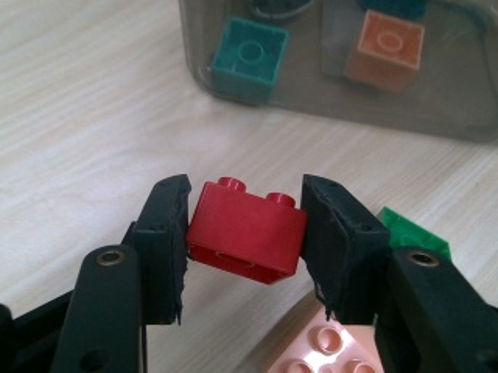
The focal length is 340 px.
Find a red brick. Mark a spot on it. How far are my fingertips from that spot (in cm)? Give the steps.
Where the fingertips would meet: pixel (246, 205), depth ≈ 11.2 cm
Red brick: pixel (245, 233), depth ≈ 9.5 cm
Ahead = object depth - fingertip depth = 9.5 - 11.2 = -1.7 cm
Right of the fingertips ≈ -0.2 cm
Down from the fingertips ≈ 0.7 cm
Total distance = sqrt(ahead^2 + right^2 + down^2) = sqrt((-1.7)^2 + (-0.2)^2 + 0.7^2) = 1.8 cm
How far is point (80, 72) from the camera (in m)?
0.188
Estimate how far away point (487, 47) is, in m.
0.217
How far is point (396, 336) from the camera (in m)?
0.068
